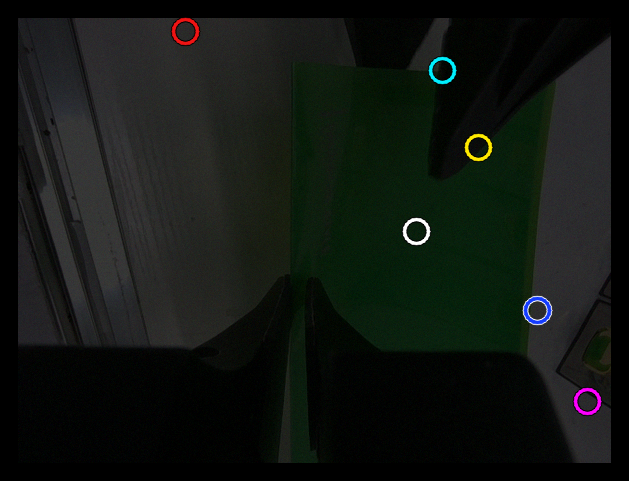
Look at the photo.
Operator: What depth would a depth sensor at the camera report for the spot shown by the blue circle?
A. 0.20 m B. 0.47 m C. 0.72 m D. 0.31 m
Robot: D. 0.31 m
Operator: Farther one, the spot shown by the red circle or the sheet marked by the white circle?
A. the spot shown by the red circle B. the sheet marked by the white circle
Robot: A. the spot shown by the red circle
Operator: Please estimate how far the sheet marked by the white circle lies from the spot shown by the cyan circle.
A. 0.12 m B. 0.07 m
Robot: B. 0.07 m
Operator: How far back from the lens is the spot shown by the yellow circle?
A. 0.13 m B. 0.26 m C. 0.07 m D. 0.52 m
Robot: A. 0.13 m
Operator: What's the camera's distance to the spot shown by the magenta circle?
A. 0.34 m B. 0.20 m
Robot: A. 0.34 m
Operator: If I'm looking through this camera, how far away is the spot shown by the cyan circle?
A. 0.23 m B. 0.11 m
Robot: B. 0.11 m
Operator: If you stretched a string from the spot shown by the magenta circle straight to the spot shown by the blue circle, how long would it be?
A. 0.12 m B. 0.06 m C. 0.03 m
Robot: A. 0.12 m
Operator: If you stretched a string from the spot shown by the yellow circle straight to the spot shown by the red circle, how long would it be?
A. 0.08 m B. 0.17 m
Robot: B. 0.17 m
